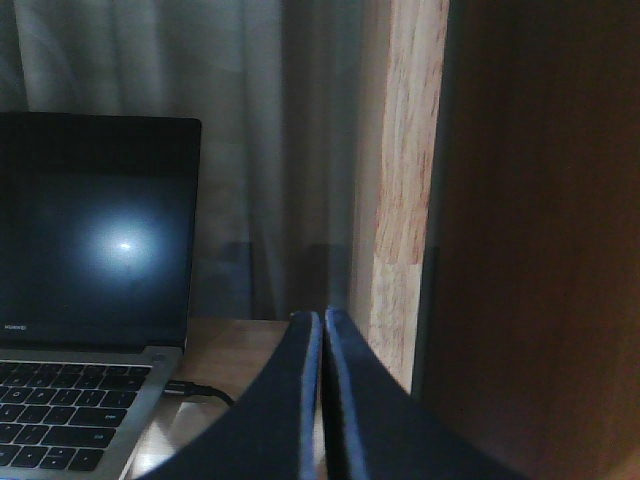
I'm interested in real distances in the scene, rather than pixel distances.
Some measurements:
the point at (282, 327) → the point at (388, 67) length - 42.5 cm
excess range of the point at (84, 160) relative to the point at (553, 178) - 10.9 cm
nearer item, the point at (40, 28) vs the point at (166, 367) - the point at (166, 367)
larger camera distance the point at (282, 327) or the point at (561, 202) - the point at (282, 327)
